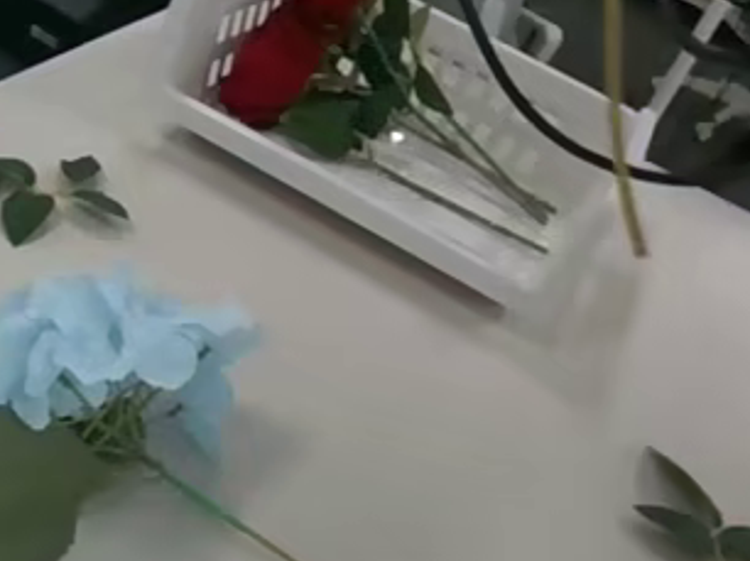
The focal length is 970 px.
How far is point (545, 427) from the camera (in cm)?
63.8
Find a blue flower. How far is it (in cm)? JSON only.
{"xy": [42, 353], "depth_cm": 38.8}
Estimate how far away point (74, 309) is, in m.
0.402
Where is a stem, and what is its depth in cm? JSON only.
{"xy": [194, 496], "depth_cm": 47.9}
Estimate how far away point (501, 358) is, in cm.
68.3
